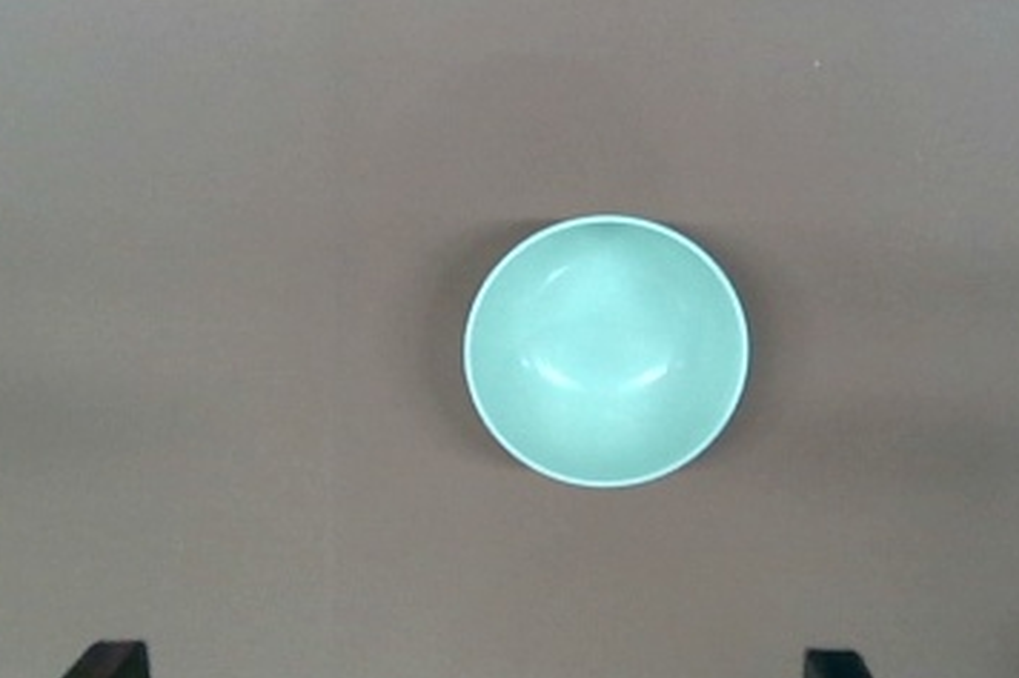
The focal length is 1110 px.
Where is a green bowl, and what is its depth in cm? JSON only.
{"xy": [605, 339], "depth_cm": 58.1}
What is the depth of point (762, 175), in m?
0.563
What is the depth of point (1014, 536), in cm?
60.5
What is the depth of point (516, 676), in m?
0.627
